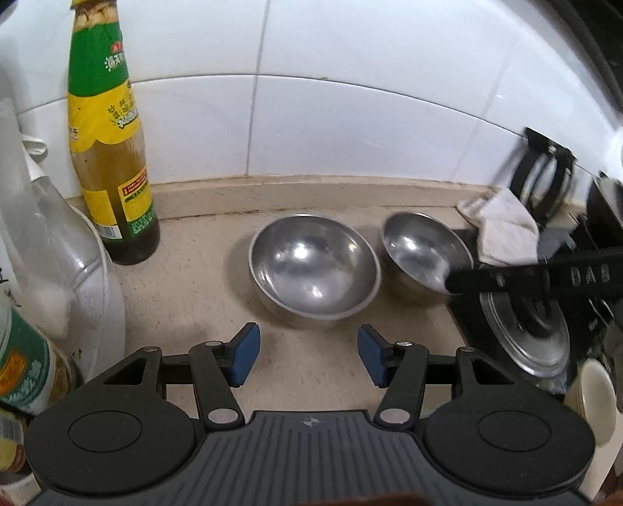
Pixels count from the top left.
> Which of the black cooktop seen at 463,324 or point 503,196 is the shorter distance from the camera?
The black cooktop seen at 463,324 is in front.
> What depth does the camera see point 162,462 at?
It's about 4.1 centimeters away.
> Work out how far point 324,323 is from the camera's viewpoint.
About 22.5 centimeters from the camera.
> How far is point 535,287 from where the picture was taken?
Close to 15.5 centimeters.
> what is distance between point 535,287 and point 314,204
The distance is about 28.3 centimeters.
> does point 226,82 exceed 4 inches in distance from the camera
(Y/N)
Y
